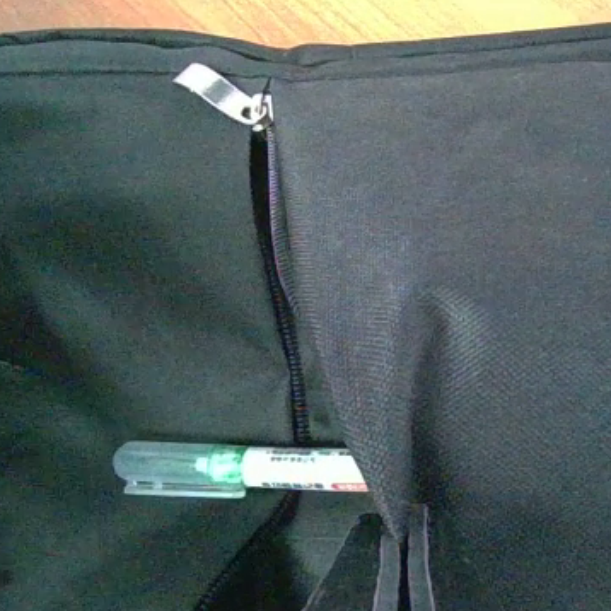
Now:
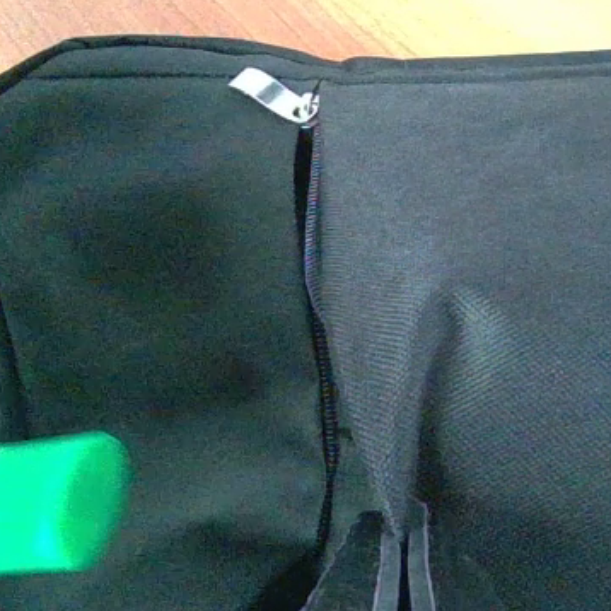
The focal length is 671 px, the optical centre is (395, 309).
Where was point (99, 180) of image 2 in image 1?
[43, 190]
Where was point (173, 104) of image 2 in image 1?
[112, 109]
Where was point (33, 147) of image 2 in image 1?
out of view
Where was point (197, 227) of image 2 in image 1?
[148, 235]
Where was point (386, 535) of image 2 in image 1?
on the gripper
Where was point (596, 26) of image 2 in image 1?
out of view
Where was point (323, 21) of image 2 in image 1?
out of view
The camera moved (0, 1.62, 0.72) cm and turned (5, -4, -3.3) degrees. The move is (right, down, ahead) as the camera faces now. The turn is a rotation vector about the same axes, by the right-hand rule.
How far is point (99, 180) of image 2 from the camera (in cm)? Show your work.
Match in image 1: (43, 190)
Lens distortion: small
Corrected for the turn = (43, 190) rotated by (-5, 4, 3.3) degrees = (110, 235)
Disparity in y = 235 - 180 = 55 px
Pixels from centre = 235 - 309 = -74 px
Depth = (focal length * move down - pixels from centre * move ahead) / disparity = (671 * 1.62 - (-74) * 0.72) / 55 = (1087.02 - (-53.28)) / 55 = 1140.3 / 55 = 20.7 cm
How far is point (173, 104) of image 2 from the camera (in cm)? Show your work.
Match in image 1: (112, 109)
Lens distortion: small
Corrected for the turn = (112, 109) rotated by (-5, 4, 3.3) degrees = (181, 162)
Disparity in y = 162 - 104 = 58 px
Pixels from centre = 162 - 309 = -147 px
Depth = (focal length * move down - pixels from centre * move ahead) / disparity = (671 * 1.62 - (-147) * 0.72) / 58 = (1087.02 - (-105.84)) / 58 = 1192.86 / 58 = 20.6 cm
